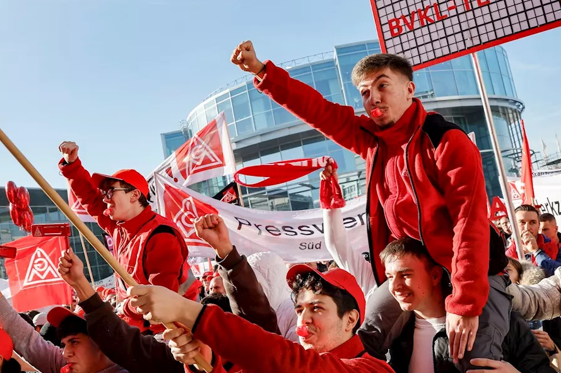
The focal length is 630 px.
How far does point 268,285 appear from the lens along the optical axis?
4.19m

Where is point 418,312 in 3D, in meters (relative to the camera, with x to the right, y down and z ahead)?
(0.60, 0.55, 2.75)

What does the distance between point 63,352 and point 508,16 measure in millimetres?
3463

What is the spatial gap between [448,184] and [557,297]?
1309 millimetres

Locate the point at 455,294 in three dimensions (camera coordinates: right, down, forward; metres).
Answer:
(0.65, 0.40, 2.34)

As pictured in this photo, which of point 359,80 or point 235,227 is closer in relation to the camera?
point 359,80

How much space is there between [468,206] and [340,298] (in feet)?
2.09

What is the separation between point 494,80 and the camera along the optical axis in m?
37.9

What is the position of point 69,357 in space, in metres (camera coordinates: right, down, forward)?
(-1.14, 0.92, 3.44)

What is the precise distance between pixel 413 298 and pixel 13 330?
2647 mm

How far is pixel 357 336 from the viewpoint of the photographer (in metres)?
2.58

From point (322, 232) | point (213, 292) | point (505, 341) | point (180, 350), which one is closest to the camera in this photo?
point (180, 350)

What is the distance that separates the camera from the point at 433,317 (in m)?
2.70

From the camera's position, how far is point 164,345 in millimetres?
3275

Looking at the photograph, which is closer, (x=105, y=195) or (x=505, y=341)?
(x=505, y=341)

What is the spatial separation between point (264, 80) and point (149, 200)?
5.49ft

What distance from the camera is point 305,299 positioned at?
258 centimetres

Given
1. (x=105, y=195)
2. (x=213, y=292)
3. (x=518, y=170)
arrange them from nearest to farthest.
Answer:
(x=105, y=195), (x=213, y=292), (x=518, y=170)

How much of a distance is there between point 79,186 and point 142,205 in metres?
0.53

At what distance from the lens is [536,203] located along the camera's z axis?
11228mm

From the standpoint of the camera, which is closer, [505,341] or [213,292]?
[505,341]

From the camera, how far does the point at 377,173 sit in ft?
9.61

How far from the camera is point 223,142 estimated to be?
36.8 feet
